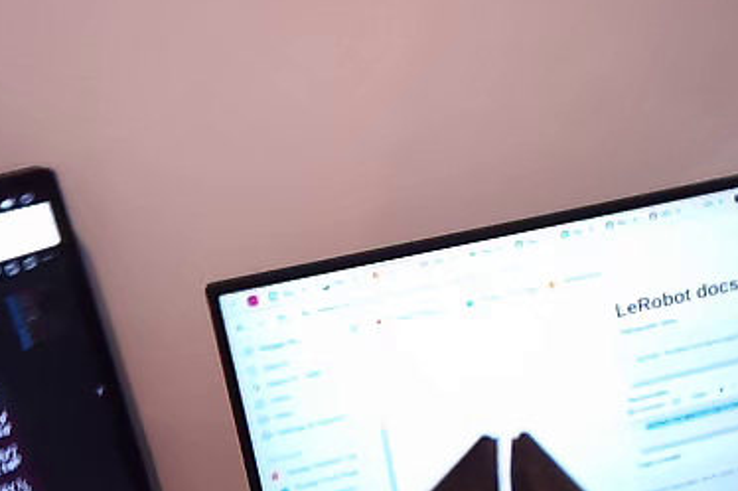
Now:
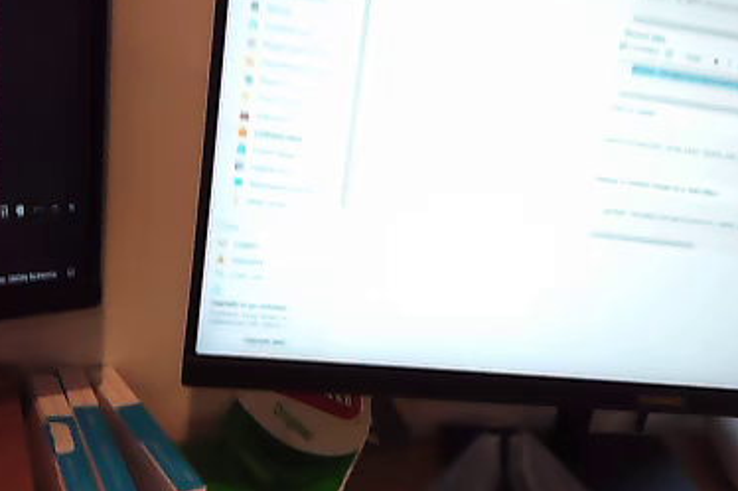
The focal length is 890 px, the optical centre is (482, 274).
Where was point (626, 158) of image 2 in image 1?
out of view
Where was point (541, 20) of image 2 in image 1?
[549, 423]
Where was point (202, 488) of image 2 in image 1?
out of view
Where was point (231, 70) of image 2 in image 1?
out of view
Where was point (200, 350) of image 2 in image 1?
out of view
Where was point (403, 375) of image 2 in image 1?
out of view
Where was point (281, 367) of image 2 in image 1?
out of view
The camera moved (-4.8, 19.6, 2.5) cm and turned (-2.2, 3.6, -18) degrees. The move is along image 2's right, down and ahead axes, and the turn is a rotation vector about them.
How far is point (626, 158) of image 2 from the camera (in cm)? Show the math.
Same point in image 1: out of view, so can't triangulate
Estimated depth ≈ 49.1 cm
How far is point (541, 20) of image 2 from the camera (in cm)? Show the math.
Same point in image 1: (549, 423)
Lens distortion: small
Corrected for the turn = (549, 423) rotated by (2.2, -3.6, 18) degrees = (450, 393)
Parallax in y = 393 - 20 = 373 px
Pixels from centre = 393 - 274 = 119 px
Depth = (focal length * move down - pixels from centre * move ahead) / parallax = (890 * 19.6 - 119 * 2.5) / 373 = (17444 - 297.5) / 373 = 17146.5 / 373 = 46.0 cm
